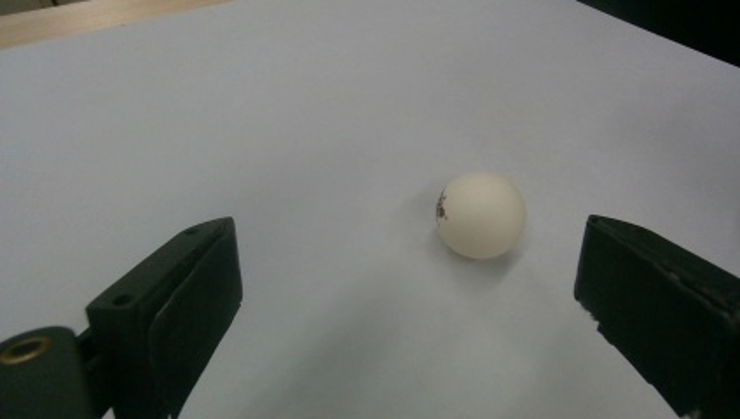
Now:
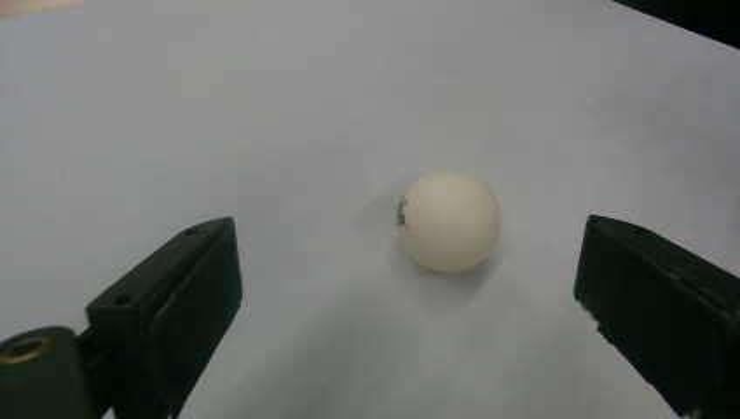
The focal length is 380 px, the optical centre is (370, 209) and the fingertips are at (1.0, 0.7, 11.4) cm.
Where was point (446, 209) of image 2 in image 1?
[481, 203]
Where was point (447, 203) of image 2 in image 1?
[482, 199]
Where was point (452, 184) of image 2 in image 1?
[486, 183]
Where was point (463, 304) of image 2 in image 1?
[490, 289]
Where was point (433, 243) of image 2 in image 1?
[469, 233]
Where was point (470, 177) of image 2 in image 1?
[500, 178]
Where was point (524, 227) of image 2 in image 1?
[545, 225]
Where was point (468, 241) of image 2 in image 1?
[499, 232]
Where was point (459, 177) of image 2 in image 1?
[491, 177]
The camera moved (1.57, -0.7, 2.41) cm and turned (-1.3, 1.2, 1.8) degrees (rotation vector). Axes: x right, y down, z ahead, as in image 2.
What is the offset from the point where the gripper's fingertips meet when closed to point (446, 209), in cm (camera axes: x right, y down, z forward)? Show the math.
Match in image 1: (481, 203)
Lens distortion: small
Without the rotation = (481, 203) rotated by (1.3, -1.2, -1.8) degrees = (472, 191)
Shift in x = 472 - 446 = 26 px
Pixels from centre = 472 - 370 = 102 px
Depth = (focal length · move right - pixels from centre · move ahead) / shift = (380 · 1.57 - 102 · 2.41) / 26 = (596.6 - 245.82) / 26 = 350.78 / 26 = 13.5 cm
Right of the camera = (x - centre x) · depth / focal length = (446 - 370) · 13.5 / 380 = 2.7 cm
Down from the camera = (y - centre y) · depth / focal length = (209 - 209) · 13.5 / 380 = 0.0 cm
Offset = (right, down, depth) - fingertips = (2.7, 0.0, 13.5) - (1.0, 0.7, 11.4) = (1.7, -0.7, 2.1) cm
Would closing now pinch that exact spot? no
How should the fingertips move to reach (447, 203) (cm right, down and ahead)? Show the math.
Match in image 1: (482, 199)
Lens distortion: small
Without the rotation = (482, 199) rotated by (1.3, -1.2, -1.8) degrees = (473, 187)
Shift in x = 473 - 447 = 26 px
Pixels from centre = 473 - 370 = 103 px
Depth = (focal length · move right - pixels from centre · move ahead) / shift = (380 · 1.57 - 103 · 2.41) / 26 = (596.6 - 248.23) / 26 = 348.37 / 26 = 13.4 cm
Right of the camera = (x - centre x) · depth / focal length = (447 - 370) · 13.4 / 380 = 2.7 cm
Down from the camera = (y - centre y) · depth / focal length = (203 - 209) · 13.4 / 380 = -0.2 cm
Offset = (right, down, depth) - fingertips = (2.7, -0.2, 13.4) - (1.0, 0.7, 11.4) = (1.7, -0.9, 2.0) cm
Would closing now pinch that exact spot? no
